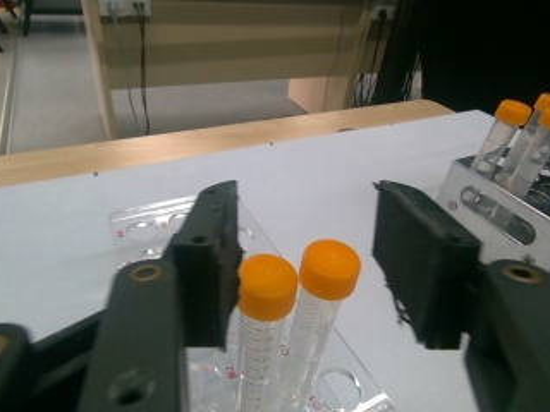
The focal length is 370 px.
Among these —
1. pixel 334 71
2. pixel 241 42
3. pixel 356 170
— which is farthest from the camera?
pixel 334 71

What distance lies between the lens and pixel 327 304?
0.133 m

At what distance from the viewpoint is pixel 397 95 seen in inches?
61.31

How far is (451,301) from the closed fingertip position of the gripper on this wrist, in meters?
0.048

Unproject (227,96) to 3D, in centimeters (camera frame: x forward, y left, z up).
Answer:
(235.4, 30.0, 69.0)

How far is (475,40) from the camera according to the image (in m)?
1.250

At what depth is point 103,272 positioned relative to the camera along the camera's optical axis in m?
0.269

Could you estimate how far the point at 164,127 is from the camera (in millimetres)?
1917

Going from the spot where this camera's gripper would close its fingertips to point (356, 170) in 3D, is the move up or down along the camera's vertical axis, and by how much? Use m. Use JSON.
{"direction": "up", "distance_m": 0.042}

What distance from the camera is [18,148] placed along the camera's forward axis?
163.5cm

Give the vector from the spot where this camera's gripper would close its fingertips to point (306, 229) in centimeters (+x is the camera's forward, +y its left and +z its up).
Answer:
(22.1, -2.0, -1.9)

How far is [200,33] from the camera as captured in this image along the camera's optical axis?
4.728 ft

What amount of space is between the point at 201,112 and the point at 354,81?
0.864 meters

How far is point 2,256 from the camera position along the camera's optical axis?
10.59 inches

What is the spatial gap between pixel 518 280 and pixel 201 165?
35.5 centimetres

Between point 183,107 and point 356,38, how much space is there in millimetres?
1028

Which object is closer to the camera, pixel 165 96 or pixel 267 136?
pixel 267 136

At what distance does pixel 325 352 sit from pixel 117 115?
1.981 m

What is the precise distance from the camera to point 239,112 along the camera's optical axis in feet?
7.158

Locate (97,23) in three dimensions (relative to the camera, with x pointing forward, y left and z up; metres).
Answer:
(1.286, 0.622, 0.640)

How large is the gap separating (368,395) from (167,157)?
0.362 meters

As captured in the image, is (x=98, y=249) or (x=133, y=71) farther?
(x=133, y=71)

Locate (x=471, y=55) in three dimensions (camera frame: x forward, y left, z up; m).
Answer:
(1.276, -0.672, 0.514)

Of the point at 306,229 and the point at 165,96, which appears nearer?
the point at 306,229

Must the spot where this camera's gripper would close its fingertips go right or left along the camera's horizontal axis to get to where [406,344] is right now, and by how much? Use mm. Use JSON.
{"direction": "right", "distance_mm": 79}

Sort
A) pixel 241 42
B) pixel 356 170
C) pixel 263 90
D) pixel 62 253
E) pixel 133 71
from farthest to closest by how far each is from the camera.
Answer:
1. pixel 263 90
2. pixel 241 42
3. pixel 133 71
4. pixel 356 170
5. pixel 62 253

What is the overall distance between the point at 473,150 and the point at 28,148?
179.6 centimetres
